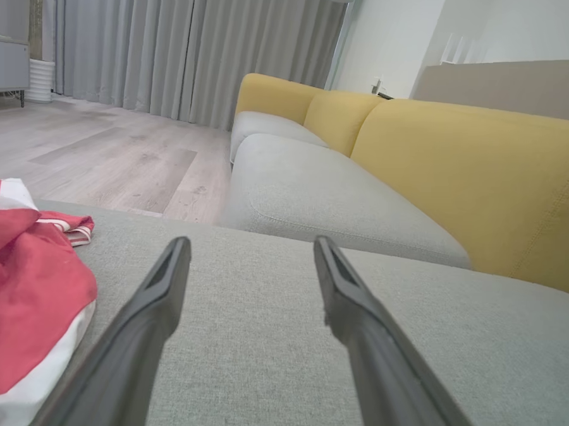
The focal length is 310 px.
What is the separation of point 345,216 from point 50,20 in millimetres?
3758

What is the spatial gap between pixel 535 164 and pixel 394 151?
0.611 m

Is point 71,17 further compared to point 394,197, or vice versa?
point 71,17

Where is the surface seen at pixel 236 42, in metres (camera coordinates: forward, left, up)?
(3.314, 0.523, 1.840)

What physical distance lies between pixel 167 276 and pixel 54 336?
152 mm

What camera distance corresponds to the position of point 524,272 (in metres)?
0.736

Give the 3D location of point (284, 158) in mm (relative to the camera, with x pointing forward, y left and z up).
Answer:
(1034, 4, 179)

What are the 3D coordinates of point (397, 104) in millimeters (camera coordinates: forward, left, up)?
(1468, -506, 493)

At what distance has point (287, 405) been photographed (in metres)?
0.205

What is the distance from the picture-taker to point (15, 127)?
5.771 feet

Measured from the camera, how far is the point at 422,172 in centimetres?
111.3

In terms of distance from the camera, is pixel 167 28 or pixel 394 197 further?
pixel 167 28

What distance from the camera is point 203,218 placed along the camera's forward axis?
1.306m

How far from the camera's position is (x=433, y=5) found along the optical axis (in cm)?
181.2

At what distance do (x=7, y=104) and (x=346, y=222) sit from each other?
2930mm

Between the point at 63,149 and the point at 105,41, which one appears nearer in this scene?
the point at 63,149

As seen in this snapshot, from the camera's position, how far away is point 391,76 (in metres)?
2.149

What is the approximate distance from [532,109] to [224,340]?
1.336 m

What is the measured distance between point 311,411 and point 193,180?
5.374 ft

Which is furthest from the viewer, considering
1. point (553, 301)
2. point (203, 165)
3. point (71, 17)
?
point (71, 17)

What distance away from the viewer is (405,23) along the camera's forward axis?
6.857 ft

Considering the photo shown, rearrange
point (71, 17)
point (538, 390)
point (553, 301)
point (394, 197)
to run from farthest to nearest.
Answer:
point (71, 17), point (394, 197), point (553, 301), point (538, 390)

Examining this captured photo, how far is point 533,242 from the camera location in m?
0.719
